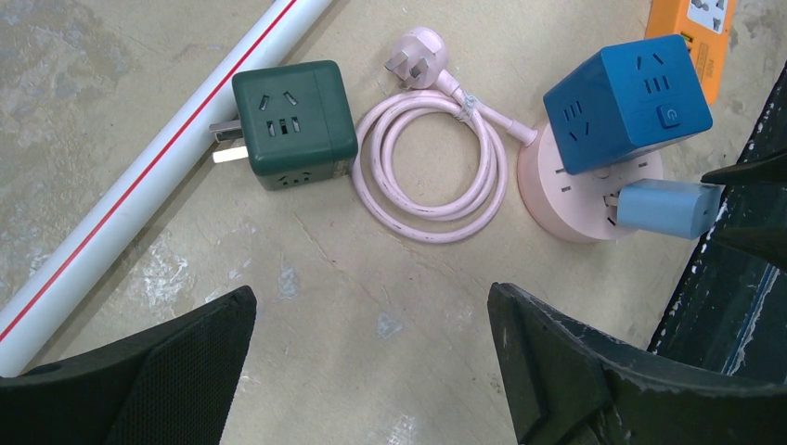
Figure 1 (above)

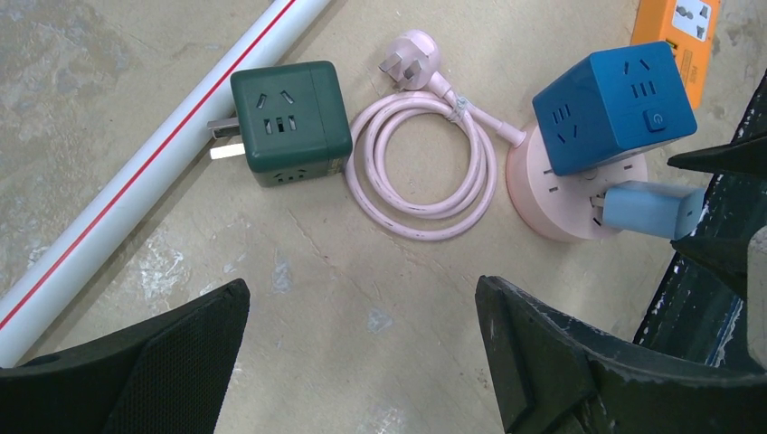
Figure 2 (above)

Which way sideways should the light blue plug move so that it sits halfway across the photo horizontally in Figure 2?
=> left
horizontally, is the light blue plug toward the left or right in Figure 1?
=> right
